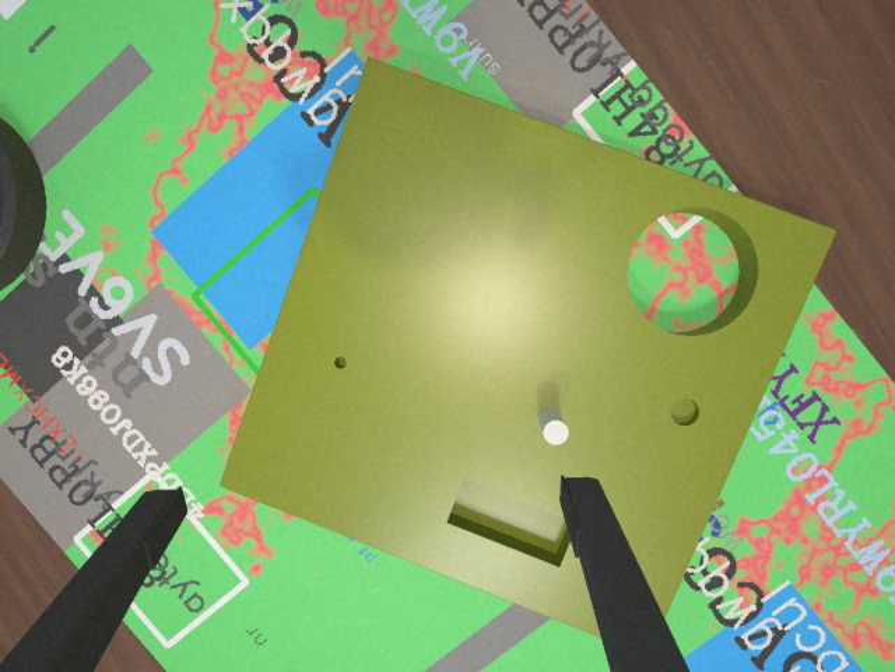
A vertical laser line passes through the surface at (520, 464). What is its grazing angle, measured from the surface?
90°.
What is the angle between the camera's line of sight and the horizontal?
84°.
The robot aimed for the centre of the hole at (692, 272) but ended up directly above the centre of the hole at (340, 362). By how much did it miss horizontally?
6 inches.
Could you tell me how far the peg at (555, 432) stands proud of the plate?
1 inch.
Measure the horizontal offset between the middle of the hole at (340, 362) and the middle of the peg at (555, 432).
3 inches.
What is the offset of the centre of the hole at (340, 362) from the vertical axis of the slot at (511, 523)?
4 inches.
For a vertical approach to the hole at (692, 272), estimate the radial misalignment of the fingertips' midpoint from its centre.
4 inches.
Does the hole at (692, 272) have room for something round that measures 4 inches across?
No.
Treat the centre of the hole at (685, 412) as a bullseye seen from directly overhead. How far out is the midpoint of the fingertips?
4 inches.
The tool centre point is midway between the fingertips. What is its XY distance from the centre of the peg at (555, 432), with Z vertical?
2 inches.
